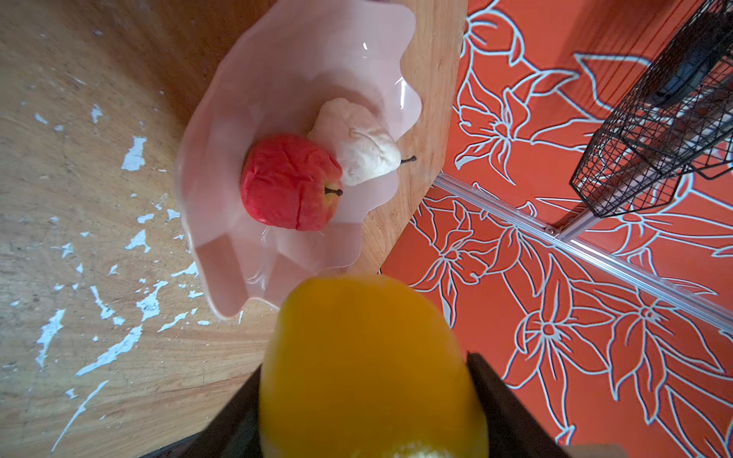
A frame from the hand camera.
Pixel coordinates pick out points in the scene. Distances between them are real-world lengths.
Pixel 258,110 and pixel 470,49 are 466 mm apart.
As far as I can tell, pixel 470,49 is 491 mm from the camera.
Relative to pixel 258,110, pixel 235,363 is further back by 139 mm.
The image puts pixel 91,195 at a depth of 137 mm.
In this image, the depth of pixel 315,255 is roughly 288 mm.
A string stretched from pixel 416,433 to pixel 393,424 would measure 6 mm.
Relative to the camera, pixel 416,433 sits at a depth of 61 mm.
